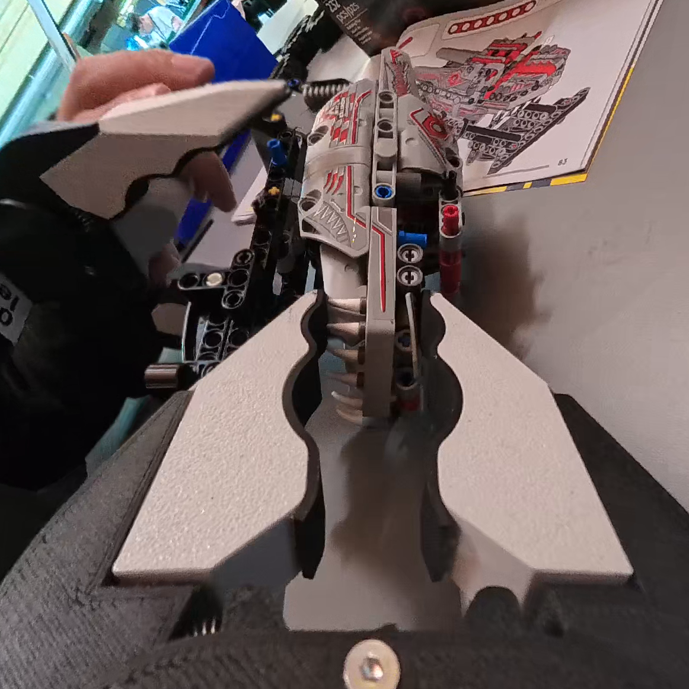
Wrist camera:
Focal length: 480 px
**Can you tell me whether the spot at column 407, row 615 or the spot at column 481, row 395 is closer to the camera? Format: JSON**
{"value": "spot at column 481, row 395"}

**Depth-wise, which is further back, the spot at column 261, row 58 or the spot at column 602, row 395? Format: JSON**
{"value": "spot at column 261, row 58"}

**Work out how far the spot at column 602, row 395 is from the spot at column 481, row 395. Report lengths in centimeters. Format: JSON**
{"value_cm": 6.1}

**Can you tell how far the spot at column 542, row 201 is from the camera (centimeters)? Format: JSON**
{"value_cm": 17.9}

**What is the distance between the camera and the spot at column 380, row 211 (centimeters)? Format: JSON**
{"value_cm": 14.4}

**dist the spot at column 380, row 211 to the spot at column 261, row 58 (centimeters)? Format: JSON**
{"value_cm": 58.1}

